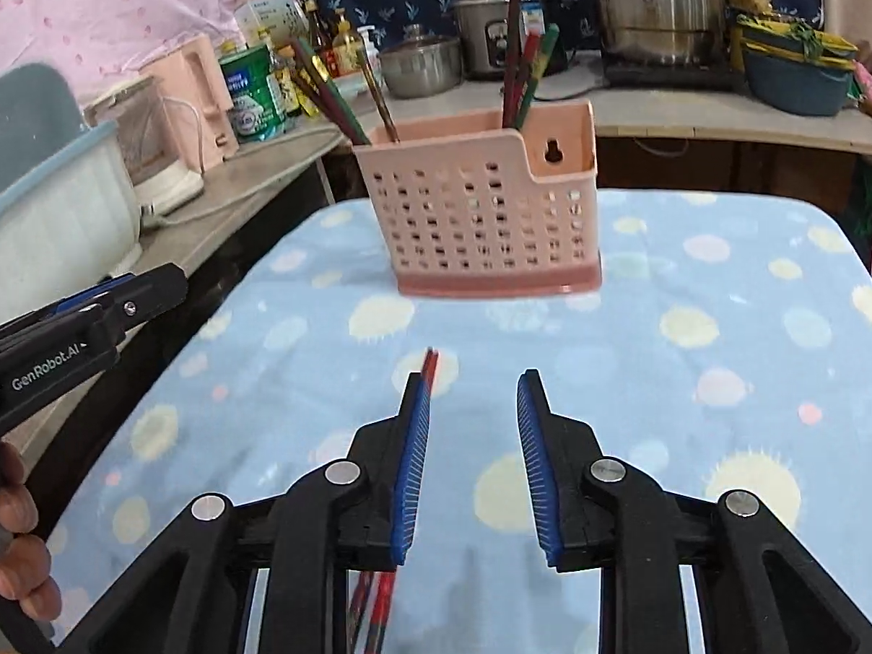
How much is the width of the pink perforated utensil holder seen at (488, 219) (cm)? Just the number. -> 17.9
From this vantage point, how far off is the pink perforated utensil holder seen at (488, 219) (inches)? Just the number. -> 13.5
